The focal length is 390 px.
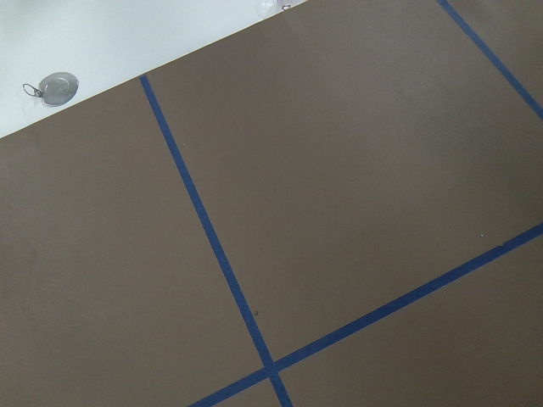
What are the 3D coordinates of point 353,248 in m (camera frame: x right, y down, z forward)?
(0.088, 0.047, 0.423)

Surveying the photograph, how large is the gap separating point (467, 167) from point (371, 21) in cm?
23.2

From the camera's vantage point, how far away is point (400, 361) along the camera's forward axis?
1.257 feet

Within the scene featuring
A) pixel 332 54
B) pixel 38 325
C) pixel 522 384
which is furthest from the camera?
pixel 332 54

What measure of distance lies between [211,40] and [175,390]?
0.513 m

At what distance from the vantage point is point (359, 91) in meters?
0.485

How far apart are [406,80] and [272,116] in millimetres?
171

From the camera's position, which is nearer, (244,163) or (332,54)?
(244,163)

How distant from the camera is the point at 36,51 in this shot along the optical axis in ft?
2.174

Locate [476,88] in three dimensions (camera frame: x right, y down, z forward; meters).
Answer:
(0.246, -0.140, 0.473)

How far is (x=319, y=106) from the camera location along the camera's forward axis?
48.4 cm

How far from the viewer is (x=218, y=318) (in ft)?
1.351

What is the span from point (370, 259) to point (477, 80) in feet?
0.856

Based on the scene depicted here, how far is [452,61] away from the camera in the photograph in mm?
488

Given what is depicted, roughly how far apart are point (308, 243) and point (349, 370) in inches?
5.23

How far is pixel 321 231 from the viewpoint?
433mm

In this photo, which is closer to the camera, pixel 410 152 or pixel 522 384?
pixel 522 384

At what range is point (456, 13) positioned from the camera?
0.511 meters

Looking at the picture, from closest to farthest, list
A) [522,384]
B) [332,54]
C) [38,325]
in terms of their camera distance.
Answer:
1. [522,384]
2. [38,325]
3. [332,54]

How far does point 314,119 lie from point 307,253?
164mm

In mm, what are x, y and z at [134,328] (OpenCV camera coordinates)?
(-145, 130, 416)

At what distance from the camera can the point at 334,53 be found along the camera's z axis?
1.662ft

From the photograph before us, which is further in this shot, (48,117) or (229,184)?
(48,117)
